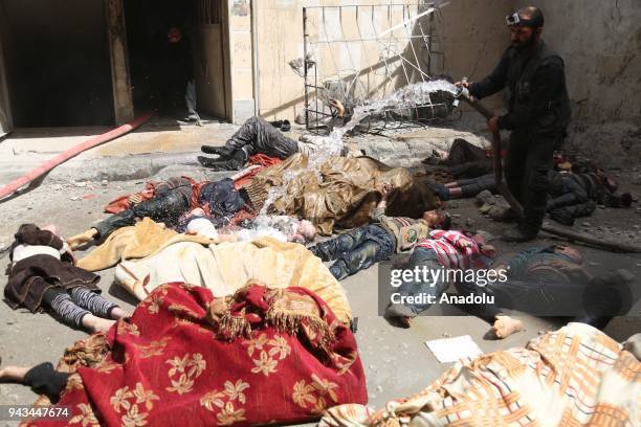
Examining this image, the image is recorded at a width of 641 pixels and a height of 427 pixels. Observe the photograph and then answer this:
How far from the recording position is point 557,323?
3305 mm

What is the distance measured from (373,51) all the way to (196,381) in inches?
266

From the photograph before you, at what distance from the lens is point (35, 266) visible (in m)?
3.41

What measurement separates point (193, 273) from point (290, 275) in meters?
0.62

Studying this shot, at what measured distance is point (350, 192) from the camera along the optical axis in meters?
4.84

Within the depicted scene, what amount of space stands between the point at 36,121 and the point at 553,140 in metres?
8.78

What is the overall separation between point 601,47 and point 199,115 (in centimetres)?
585

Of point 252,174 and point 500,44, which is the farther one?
point 500,44

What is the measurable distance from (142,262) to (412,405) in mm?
2226

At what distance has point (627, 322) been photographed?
10.9 ft

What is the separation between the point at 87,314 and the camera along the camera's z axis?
3.19 metres

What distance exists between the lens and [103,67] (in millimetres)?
10344

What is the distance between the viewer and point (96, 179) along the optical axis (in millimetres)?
6113

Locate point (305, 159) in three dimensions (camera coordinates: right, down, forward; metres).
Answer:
(-0.15, -0.53, 5.45)

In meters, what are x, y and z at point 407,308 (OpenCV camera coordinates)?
(0.52, 0.56, 3.30)

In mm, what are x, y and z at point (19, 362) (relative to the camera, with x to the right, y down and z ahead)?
(-1610, 798, 2959)

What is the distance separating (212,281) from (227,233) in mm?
1184

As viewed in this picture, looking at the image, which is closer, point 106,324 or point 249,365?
point 249,365

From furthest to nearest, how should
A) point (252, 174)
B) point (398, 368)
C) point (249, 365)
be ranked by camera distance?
point (252, 174)
point (398, 368)
point (249, 365)

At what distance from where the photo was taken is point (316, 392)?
2.42 meters

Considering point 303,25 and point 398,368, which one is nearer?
point 398,368

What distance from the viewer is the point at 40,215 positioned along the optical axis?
5.18 m

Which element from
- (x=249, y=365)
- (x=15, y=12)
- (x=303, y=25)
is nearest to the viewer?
(x=249, y=365)
